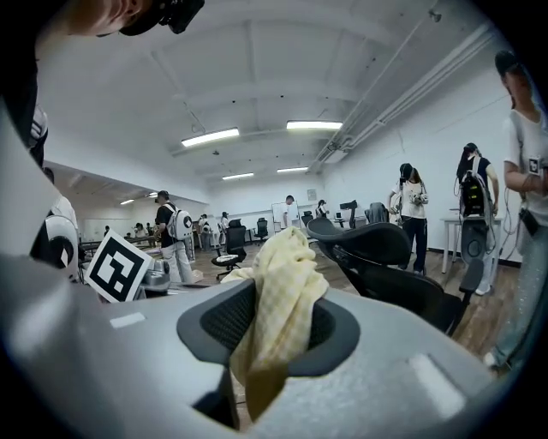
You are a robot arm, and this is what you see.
Q: Depth of the spot at 360,129 from the viewer in m? Format: JSON
A: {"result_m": 2.72}
Q: Let me know the depth of the spot at 339,195. In m, please. Format: JSON
A: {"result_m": 4.76}
Q: Am I right that the spot at 166,171 is closer to the camera than the spot at 251,189, or not? Format: JSON
A: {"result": true}
Q: Please estimate how far the spot at 360,129 lies from the spot at 185,136. In m, please. Format: JSON
A: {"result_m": 4.77}
